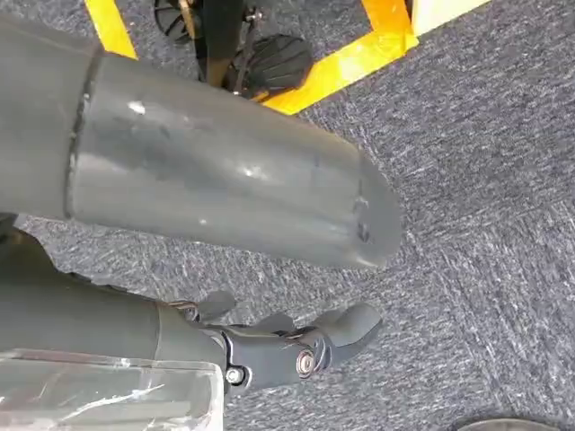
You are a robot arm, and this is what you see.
[request] If I'm looking through this camera, how far away is point [331, 301]? Round it.
[reply] approx. 0.65 m
[request] What distance is point [461, 348] from the camera at? Round it.
[reply] approx. 0.60 m
[request] Is the separation between point [441, 170] and the camera under 1 m? True or false?
[reply] true
[request] Can you measure point [441, 170] to point [270, 63]? Round it.
[reply] approx. 0.32 m
